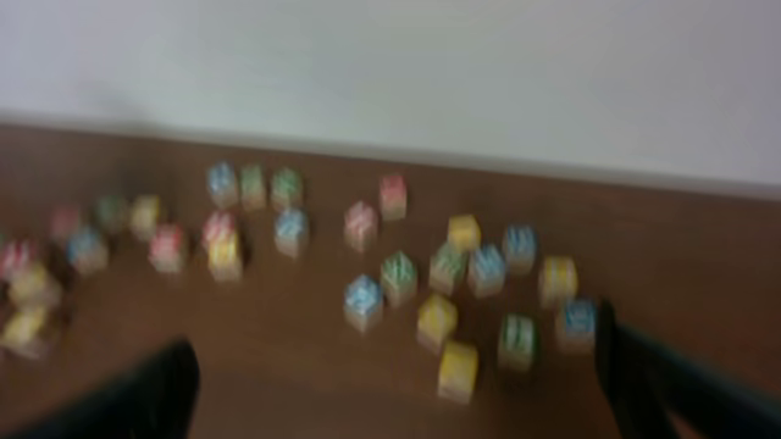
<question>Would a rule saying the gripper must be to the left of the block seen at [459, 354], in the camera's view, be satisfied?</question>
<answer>yes</answer>
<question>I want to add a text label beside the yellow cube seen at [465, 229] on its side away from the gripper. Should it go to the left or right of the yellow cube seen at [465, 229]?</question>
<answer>right</answer>
